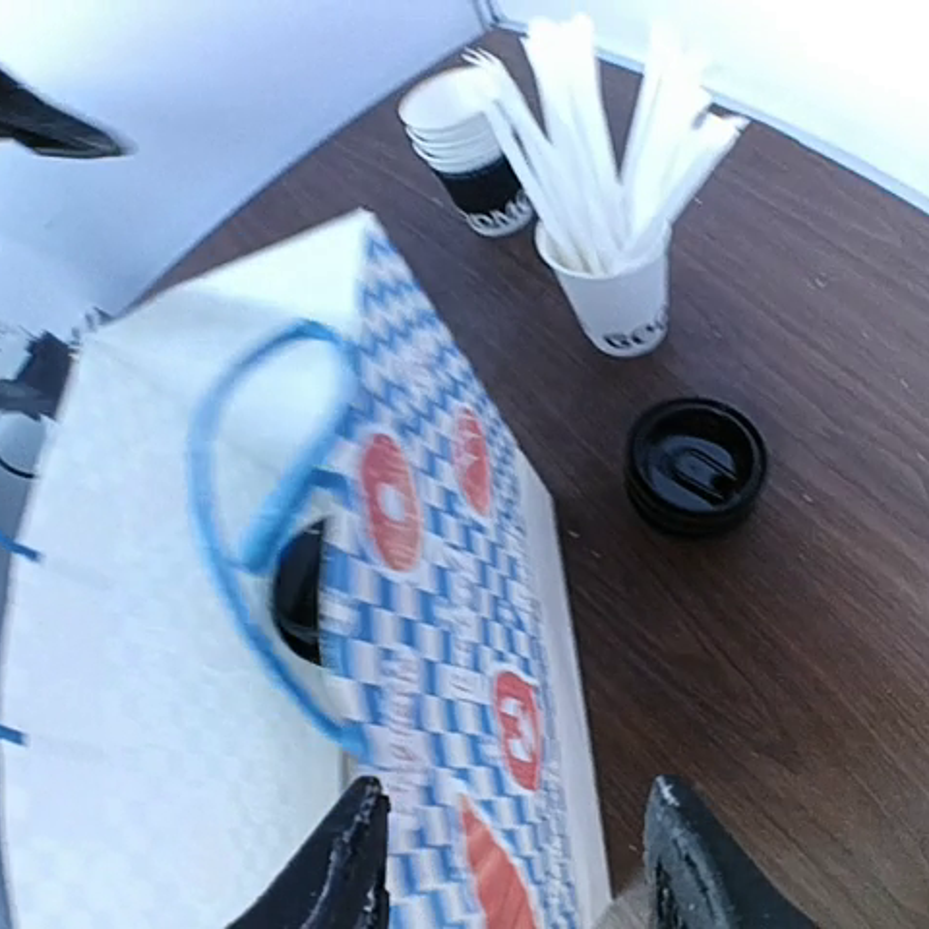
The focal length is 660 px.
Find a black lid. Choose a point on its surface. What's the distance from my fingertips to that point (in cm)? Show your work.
Where the fingertips would meet: at (517, 812), depth ≈ 9.2 cm
Black lid: at (697, 459), depth ≈ 41.3 cm
Ahead = object depth − fingertip depth = 41.3 − 9.2 = 32.1 cm
Right of the fingertips ≈ 12.1 cm
Down from the fingertips ≈ -5.5 cm
Distance = √(ahead² + right² + down²) = √(32.1² + 12.1² + (-5.5)²) = 34.7 cm
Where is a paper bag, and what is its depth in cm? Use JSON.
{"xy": [173, 775], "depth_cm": 24.4}
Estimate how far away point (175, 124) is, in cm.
69.5
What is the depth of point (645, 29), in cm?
64.2
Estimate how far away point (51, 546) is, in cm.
22.1
